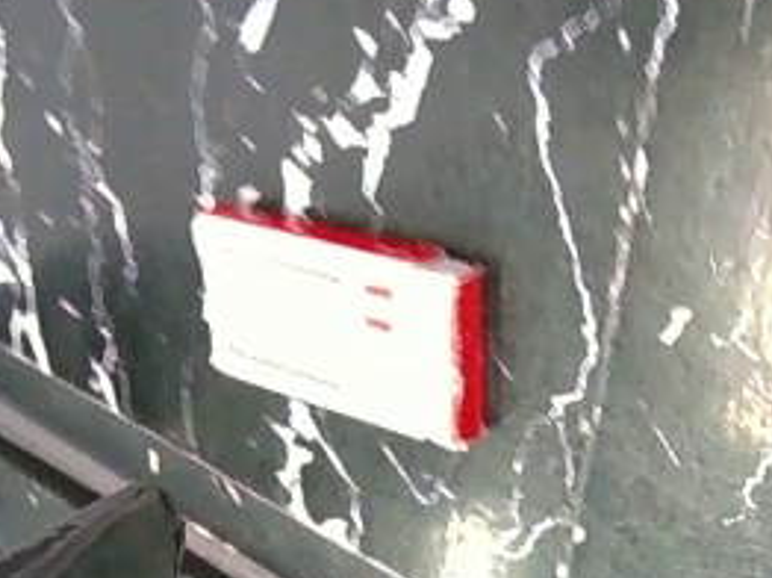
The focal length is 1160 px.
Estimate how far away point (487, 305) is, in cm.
24.0
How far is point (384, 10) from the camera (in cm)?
23.2
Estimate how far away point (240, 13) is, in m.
0.257
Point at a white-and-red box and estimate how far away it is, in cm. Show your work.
Location: (360, 325)
Edges: (324, 404), (358, 230)
Size in the image = √((358 − 324)² + (404 − 230)²) = 177 px
Physical size ≈ 4.1 cm
Depth = focal length × physical size ÷ size in the image = 1160 × 4.1 ÷ 177 = 26.9 cm
